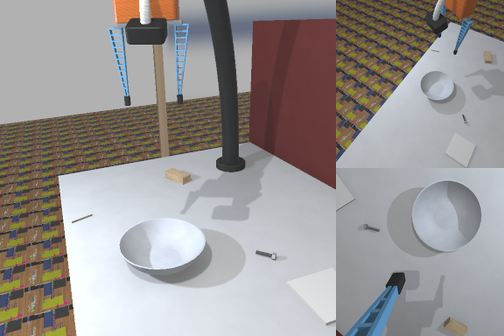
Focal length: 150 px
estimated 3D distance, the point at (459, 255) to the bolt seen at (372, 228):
24.5 cm
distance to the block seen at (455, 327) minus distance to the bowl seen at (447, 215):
10.1 cm
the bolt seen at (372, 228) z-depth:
42.4 cm
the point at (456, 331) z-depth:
49.6 cm
